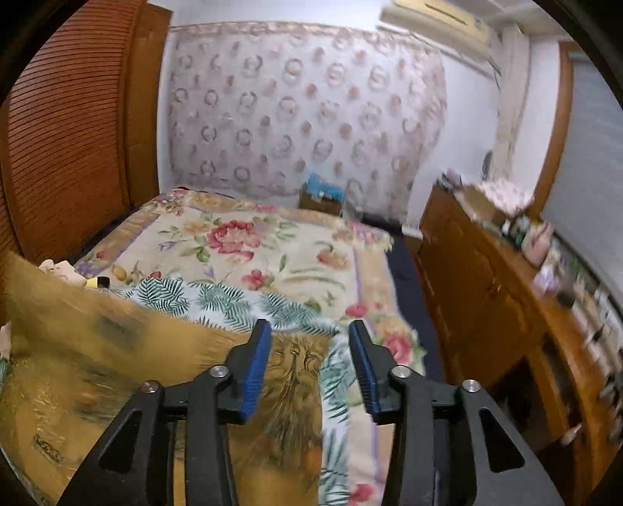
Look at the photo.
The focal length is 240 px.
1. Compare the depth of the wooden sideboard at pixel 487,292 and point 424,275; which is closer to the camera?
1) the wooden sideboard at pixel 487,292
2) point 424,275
1)
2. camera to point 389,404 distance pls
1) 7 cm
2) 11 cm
1)
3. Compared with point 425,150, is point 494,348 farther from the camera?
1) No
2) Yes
1)
